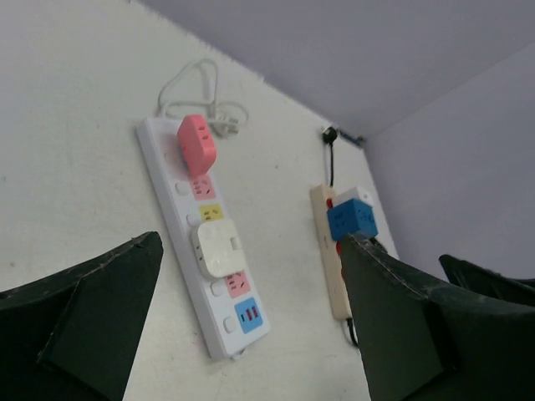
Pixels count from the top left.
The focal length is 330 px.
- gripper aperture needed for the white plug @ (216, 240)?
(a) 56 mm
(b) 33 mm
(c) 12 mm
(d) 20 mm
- a
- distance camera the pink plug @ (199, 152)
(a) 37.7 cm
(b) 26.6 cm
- a
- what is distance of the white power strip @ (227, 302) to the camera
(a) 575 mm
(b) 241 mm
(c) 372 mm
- c
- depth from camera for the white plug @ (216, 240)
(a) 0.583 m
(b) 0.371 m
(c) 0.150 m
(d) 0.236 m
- b
